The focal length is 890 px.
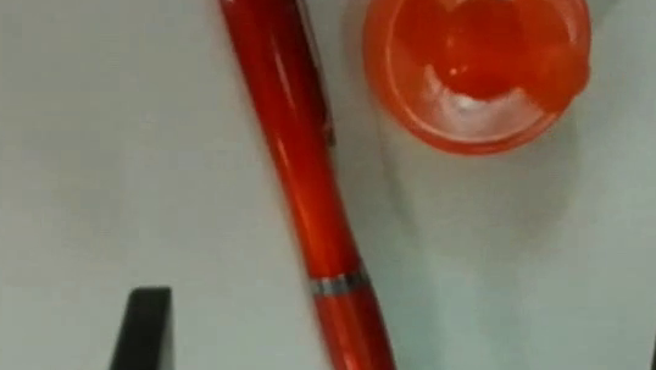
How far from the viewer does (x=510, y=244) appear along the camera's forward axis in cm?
19.6

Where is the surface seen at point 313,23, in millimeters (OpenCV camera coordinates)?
(-3, -31, 176)

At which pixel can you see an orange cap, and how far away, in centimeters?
(477,55), 16.8 centimeters

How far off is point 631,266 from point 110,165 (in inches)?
4.51

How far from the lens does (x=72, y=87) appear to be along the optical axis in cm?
17.0

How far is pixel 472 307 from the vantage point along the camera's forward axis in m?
0.199

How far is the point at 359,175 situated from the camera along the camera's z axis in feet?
0.611

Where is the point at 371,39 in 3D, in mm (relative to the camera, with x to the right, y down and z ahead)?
(8, -27, 172)

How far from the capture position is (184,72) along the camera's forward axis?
174 mm

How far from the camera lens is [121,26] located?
16.9 cm

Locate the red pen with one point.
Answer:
(305, 158)

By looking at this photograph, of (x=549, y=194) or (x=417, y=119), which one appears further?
(x=549, y=194)

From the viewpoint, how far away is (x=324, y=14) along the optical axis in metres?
0.176

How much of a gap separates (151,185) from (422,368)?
0.073 m

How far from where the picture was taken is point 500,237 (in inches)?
7.70

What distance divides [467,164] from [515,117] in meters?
0.021

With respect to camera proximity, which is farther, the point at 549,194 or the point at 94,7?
the point at 549,194

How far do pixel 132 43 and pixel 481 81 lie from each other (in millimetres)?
66
